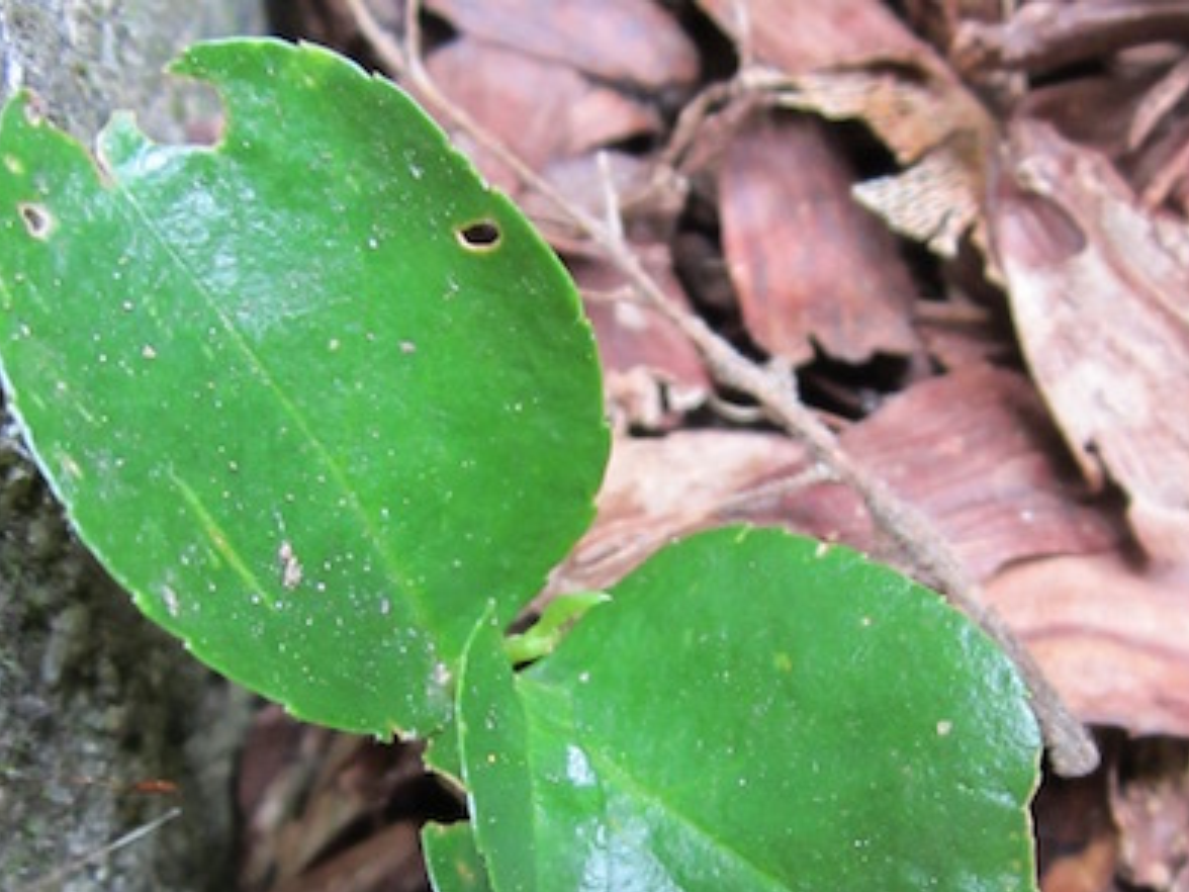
[request] Tell me how wide the green leaf at (x=292, y=380) is. No need to be exact. Reply in plain English.
[reply] Measured across, the green leaf at (x=292, y=380) comes to 37 millimeters.
[request] For my depth test, please say which of the seedling and the dried bark chip at (x=1172, y=350) is the farther object. Reply in plain English.
[reply] Comparing how far the seedling and the dried bark chip at (x=1172, y=350) are from the camera, the farther is the dried bark chip.
[request] Can you tell how far the green leaf at (x=292, y=380) is from the camera? No need to be exact. Reply in plain English.
[reply] From where the picture was taken, the green leaf at (x=292, y=380) is about 160 millimeters away.
